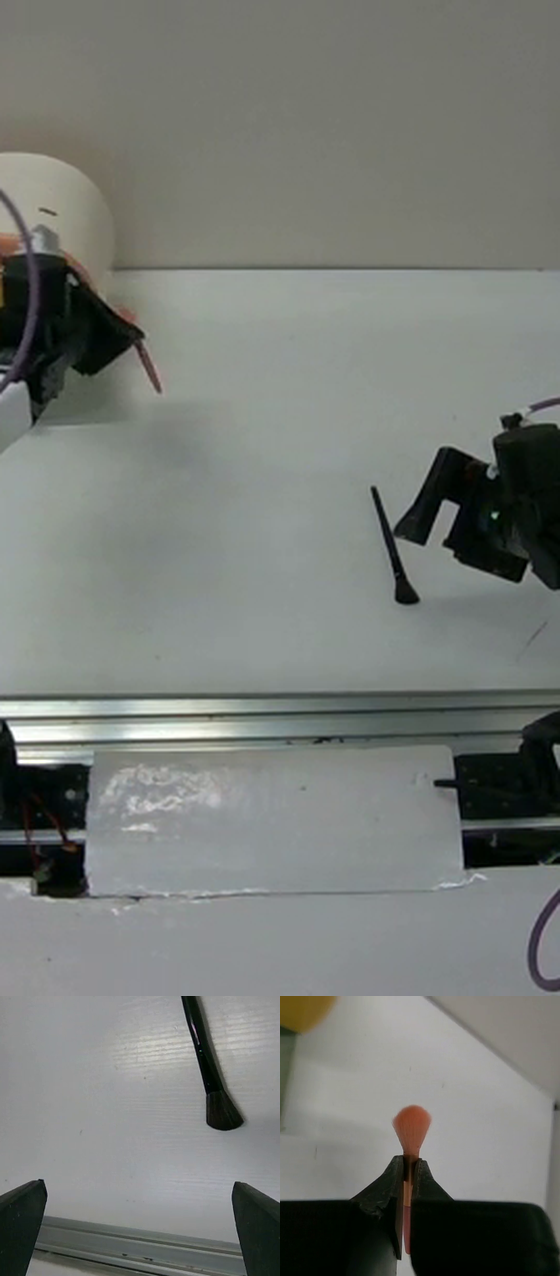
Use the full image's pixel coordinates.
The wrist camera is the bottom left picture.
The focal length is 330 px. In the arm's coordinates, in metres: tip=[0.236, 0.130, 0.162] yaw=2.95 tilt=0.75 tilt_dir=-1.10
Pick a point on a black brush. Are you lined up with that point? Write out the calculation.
Black brush: at (203, 1057)
Going straight down, the gripper lands at: (230, 1126)
Gap right in the image ≈ -0.026 m
Gap up in the image ≈ 0.053 m
Image right, in the arm's axes = (cos(yaw), sin(yaw)) = (cos(2.95), sin(2.95)) = (-0.982, 0.190)
Image up, in the arm's axes = (-sin(yaw), cos(yaw)) = (-0.190, -0.982)
Move = gap right × image right + gap up × image up = -0.026 × (-0.982, 0.190) + 0.053 × (-0.190, -0.982) = (0.015, -0.057) m
New position = tip + move = (0.236, 0.130) + (0.015, -0.057) = (0.251, 0.073) m
Length of the move = √(0.015² + (-0.057)²) = 0.059 m
Lined up (within 0.02 m)? 0.059 ≥ 0.02, so no
